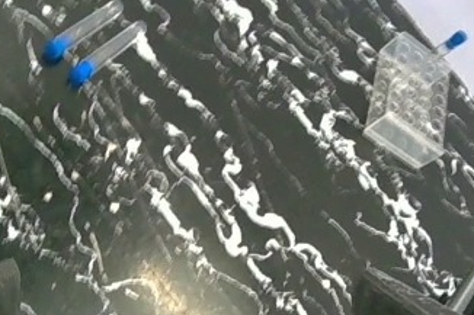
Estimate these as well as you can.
Q1. Relative to my gripper, is the blue cap at (82,70) on the left or the right?
A1. left

Q2. remaining gripper advance to the blue-capped test tube at (111,10)?
A2. about 35.6 cm

Q3. How far is the blue cap at (82,70) beyond where the jaws currently end, along the gripper axis?
A3. about 27.7 cm

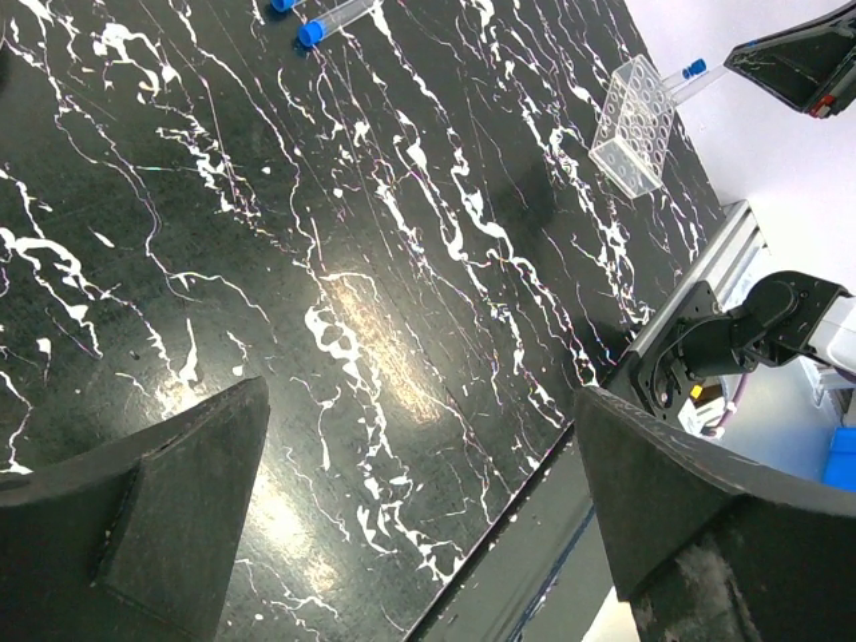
Q4. Relative to my gripper, is the test tube at (328,20) on the left or the right?
A4. left

Q5. remaining gripper advance to the test tube at (328,20)?
A5. about 32.2 cm

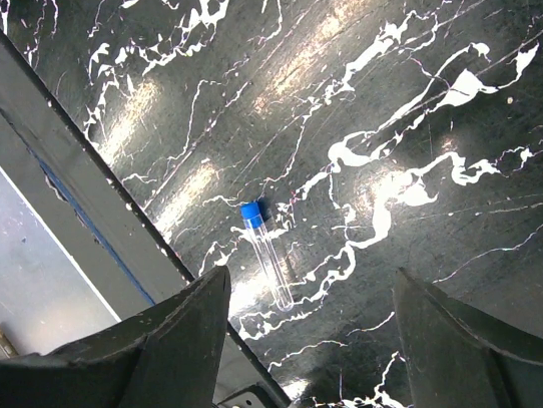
Q6. Relative to my gripper, is the blue cap at (249,210) on the left or the right?
A6. left

Q7. remaining gripper advance to the blue cap at (249,210)?
A7. about 10.2 cm

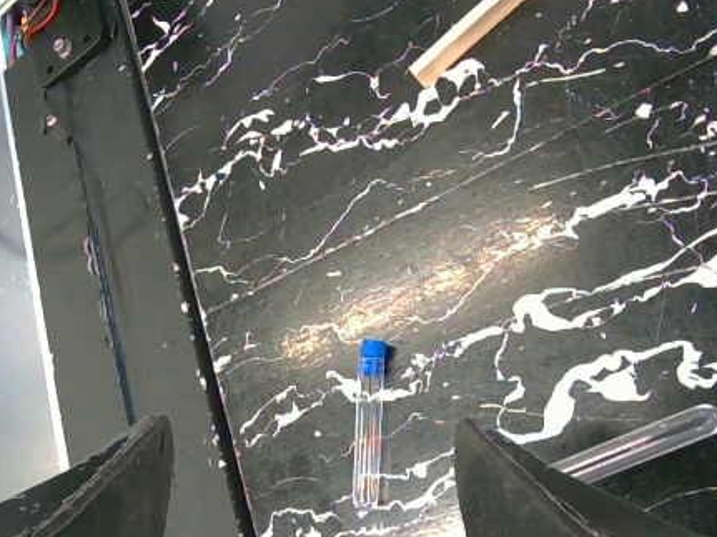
Q8. Relative to my gripper, is the blue-capped test tube at (373,349) on the left or the right?
A8. right

Q9. remaining gripper advance to the blue-capped test tube at (373,349)?
A9. about 12.8 cm

